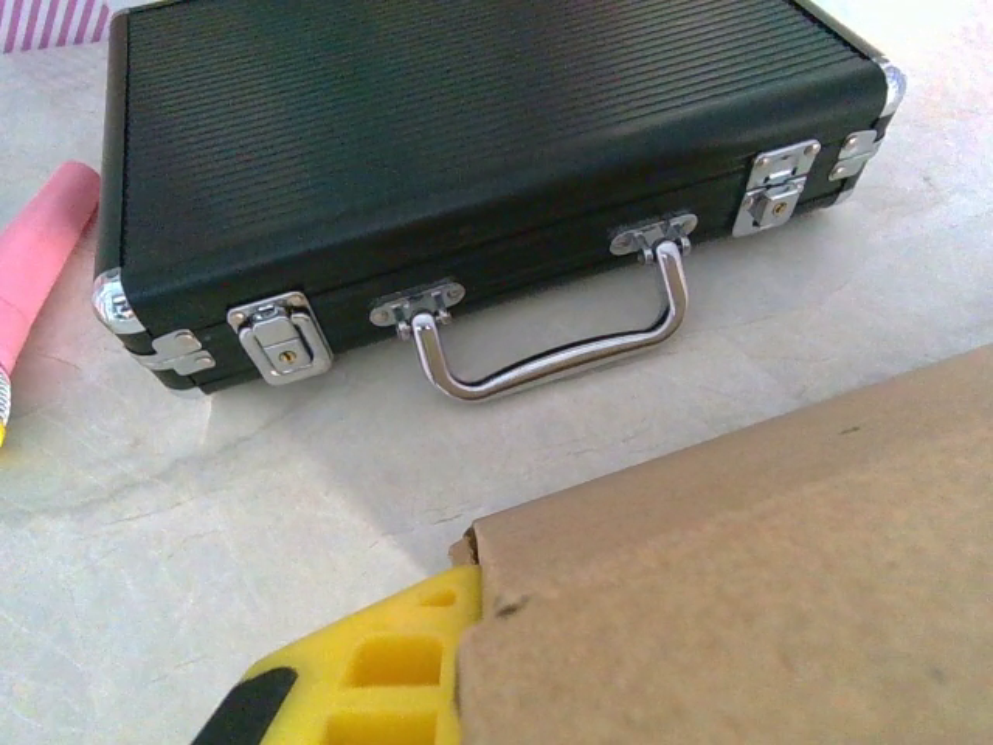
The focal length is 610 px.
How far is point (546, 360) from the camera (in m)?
0.23
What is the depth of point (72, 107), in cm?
37.2
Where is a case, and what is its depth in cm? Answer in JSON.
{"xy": [466, 140], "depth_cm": 21.6}
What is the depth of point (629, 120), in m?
0.22
